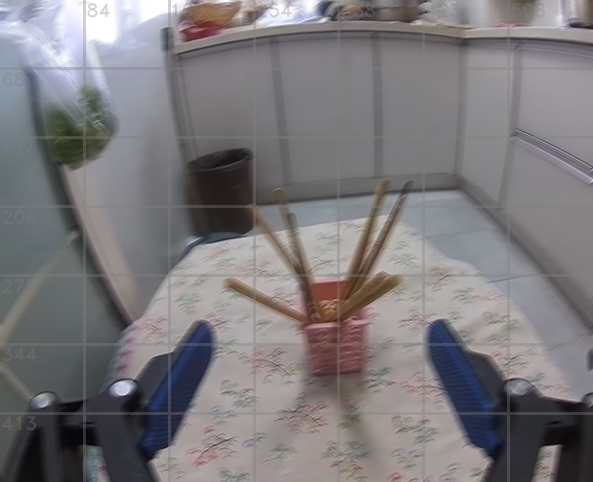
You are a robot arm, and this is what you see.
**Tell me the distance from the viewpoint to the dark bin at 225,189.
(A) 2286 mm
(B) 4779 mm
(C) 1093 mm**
C

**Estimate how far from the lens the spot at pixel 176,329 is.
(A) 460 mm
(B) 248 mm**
A

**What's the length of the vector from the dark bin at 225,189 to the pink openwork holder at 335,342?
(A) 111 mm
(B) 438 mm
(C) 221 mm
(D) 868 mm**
D

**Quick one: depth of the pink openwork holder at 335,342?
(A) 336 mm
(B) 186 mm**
A

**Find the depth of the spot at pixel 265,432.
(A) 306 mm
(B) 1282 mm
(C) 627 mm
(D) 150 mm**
A

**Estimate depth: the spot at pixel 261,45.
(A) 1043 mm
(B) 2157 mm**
A

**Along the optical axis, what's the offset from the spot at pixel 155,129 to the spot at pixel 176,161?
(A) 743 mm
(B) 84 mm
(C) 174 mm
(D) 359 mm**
C

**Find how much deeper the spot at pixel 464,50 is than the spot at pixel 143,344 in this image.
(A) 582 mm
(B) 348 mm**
A

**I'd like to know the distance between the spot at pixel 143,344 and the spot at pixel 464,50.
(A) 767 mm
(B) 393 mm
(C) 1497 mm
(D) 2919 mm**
C

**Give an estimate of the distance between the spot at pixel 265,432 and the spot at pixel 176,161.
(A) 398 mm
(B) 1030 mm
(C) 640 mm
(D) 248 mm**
B

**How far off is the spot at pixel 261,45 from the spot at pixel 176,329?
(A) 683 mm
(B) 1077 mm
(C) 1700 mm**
B

